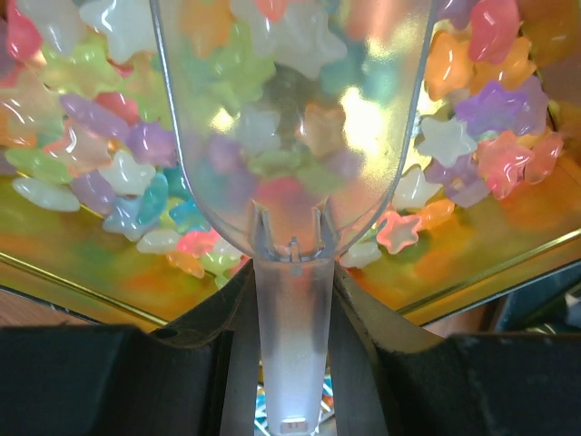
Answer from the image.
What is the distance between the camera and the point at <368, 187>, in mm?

105 mm

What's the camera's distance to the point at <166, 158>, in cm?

12.9 cm

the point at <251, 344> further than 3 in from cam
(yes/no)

yes

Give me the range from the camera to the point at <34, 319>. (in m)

0.222 m

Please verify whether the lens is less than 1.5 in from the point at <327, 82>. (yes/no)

no

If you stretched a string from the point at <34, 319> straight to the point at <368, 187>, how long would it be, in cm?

23.1 cm

